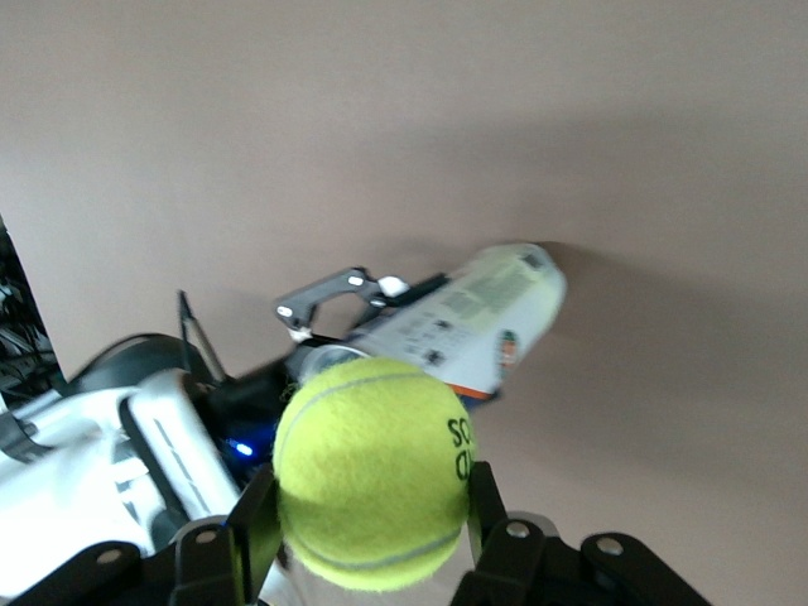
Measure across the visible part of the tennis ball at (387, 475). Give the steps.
Physical size ≈ 5.2 cm
Edges: (275, 462), (466, 485)
Size in the image = √((466 - 275)² + (485 - 462)²) = 192 px
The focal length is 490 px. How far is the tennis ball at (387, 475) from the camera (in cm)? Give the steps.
Distance from the camera = focal length × physical size / size in the image = 490 × 5.2 / 192 = 13.3 cm
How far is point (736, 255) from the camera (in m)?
0.305
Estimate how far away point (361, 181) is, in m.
0.456
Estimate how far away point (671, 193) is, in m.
0.315
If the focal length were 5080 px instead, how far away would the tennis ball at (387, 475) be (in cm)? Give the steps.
Distance from the camera = focal length × physical size / size in the image = 5080 × 5.2 / 192 = 137.6 cm
